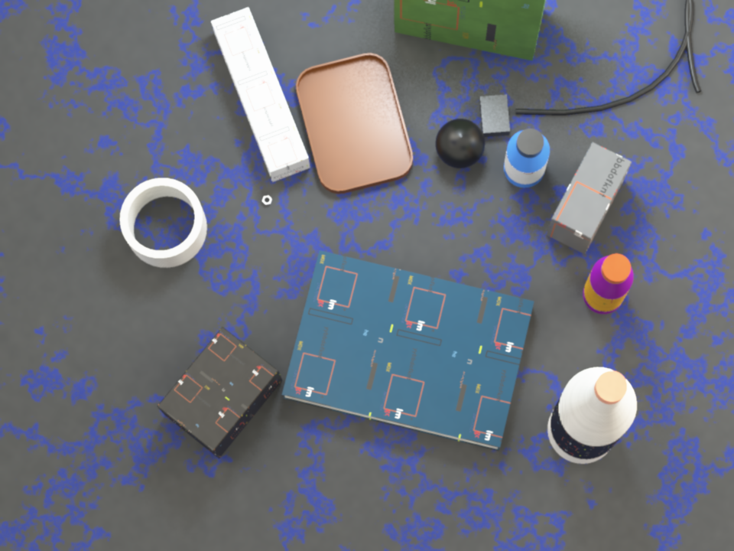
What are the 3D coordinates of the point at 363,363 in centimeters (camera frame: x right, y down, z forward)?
(-0.4, 9.8, 202.8)

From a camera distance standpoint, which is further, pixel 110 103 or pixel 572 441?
pixel 110 103

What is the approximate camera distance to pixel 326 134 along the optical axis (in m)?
2.112

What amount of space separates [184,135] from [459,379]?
1.408 feet

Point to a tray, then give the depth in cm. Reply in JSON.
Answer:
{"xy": [354, 123], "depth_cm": 211.4}

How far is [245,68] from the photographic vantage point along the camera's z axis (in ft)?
6.862

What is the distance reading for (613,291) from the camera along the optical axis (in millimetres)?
1961

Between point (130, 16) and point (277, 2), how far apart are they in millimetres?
174

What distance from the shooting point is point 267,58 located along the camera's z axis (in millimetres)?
2094

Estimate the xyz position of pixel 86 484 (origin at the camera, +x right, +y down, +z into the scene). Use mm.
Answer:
(-313, 233, 2032)

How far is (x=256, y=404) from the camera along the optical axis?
2009mm

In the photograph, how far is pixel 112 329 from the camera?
81.49 inches

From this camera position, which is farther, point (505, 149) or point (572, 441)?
point (505, 149)

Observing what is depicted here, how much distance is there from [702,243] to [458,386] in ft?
1.074

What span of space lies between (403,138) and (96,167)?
35.6 centimetres

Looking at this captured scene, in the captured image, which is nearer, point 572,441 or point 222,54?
point 572,441

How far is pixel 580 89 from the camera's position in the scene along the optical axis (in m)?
2.121

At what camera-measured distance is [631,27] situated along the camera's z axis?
7.009ft
